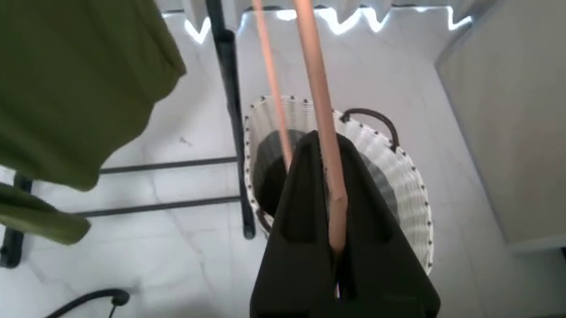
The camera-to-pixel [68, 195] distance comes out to 1.110 metres.
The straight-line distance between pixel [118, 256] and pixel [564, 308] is 1.507 metres.
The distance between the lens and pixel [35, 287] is 1.016 metres.
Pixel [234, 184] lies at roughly 1.163 metres from the camera.
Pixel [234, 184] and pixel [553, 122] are 1.018 metres apart.
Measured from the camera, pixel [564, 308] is 1.084 metres away.
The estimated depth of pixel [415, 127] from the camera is 1.287 metres.
